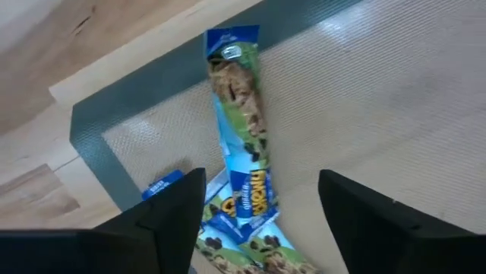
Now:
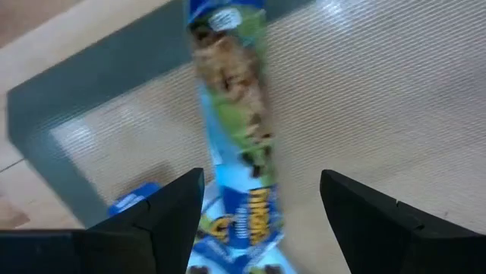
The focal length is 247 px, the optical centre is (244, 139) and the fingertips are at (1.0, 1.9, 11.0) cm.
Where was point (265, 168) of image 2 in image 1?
[261, 155]
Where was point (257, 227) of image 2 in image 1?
[257, 201]
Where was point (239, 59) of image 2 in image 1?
[241, 78]
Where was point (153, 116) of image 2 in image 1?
[180, 119]
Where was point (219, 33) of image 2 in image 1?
[228, 60]
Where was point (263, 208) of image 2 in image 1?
[261, 185]
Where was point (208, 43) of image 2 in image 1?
[220, 68]
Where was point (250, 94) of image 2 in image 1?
[249, 101]
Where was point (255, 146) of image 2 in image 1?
[253, 138]
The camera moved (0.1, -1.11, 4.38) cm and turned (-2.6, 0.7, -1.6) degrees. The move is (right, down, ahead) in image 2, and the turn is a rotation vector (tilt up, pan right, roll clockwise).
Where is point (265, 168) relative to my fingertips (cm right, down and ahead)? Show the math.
Match in image 1: (261, 155)
Lens distortion: small
Corrected for the turn = (261, 155) rotated by (2.6, -0.7, 1.6) degrees = (258, 144)
Parallax in y = 144 − 168 = -24 px
Pixels from centre = 144 − 139 = 5 px
Depth = (focal length × move down − pixels from centre × move ahead) / parallax = (247 × (-1.11) − 5 × 4.38) / (-24) = (-274.17 − 21.9) / (-24) = -296.07 / (-24) = 12.3 cm
Right of the camera = (x − centre x) × depth / focal length = (265 − 244) × 12.3 / 247 = 1.0 cm
Down from the camera = (y − centre y) × depth / focal length = (168 − 139) × 12.3 / 247 = 1.4 cm
From the fingertips = (right, down, depth) − fingertips = (1.0, 1.4, 12.3) − (1.0, 1.9, 11.0) = (0.0, -0.5, 1.3) cm
Between the fingers? maybe
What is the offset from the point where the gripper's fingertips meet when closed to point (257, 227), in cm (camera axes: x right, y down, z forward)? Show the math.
Match in image 1: (257, 201)
Lens distortion: small
Corrected for the turn = (257, 201) rotated by (2.6, -0.7, 1.6) degrees = (252, 189)
Parallax in y = 189 − 227 = -38 px
Pixels from centre = 189 − 139 = 50 px
Depth = (focal length × move down − pixels from centre × move ahead) / parallax = (247 × (-1.11) − 50 × 4.38) / (-38) = (-274.17 − 219) / (-38) = -493.17 / (-38) = 13.0 cm
Right of the camera = (x − centre x) × depth / focal length = (257 − 244) × 13.0 / 247 = 0.7 cm
Down from the camera = (y − centre y) × depth / focal length = (227 − 139) × 13.0 / 247 = 4.6 cm
From the fingertips = (right, down, depth) − fingertips = (0.7, 4.6, 13.0) − (1.0, 1.9, 11.0) = (-0.3, 2.7, 2.0) cm
Between the fingers? no
